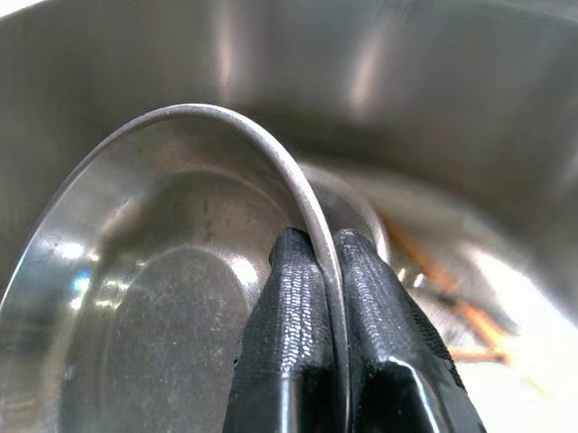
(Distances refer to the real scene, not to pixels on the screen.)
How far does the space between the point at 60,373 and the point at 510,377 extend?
308 millimetres

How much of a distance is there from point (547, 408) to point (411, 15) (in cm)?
30.8

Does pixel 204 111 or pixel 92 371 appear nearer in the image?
pixel 204 111

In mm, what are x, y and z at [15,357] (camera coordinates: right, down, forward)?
(-123, 65, 164)

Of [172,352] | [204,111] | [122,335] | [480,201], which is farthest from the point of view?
[480,201]

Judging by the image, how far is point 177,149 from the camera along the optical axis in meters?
0.147

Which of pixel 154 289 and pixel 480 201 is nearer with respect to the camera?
pixel 154 289

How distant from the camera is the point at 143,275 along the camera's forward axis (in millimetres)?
171

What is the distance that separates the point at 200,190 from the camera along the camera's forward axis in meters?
0.155

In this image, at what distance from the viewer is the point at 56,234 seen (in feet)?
0.562

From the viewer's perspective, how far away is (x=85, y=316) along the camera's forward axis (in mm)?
177

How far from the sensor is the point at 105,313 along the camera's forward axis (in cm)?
17.6

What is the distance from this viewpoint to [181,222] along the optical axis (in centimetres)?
16.3

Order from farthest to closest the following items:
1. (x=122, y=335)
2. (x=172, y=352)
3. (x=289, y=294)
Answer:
(x=122, y=335), (x=172, y=352), (x=289, y=294)

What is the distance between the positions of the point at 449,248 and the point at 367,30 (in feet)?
0.700

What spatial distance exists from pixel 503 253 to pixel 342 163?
0.566 ft

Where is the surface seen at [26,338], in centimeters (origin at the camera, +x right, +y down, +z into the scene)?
(-12.1, 5.8, 16.7)

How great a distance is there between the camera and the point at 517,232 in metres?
0.331

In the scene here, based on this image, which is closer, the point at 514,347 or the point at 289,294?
the point at 289,294

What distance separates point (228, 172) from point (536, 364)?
296 millimetres

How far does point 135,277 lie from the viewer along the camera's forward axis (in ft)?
0.572

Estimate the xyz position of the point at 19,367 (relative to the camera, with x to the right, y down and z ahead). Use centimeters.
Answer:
(-12.1, 6.9, 16.4)

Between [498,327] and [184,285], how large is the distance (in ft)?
0.920
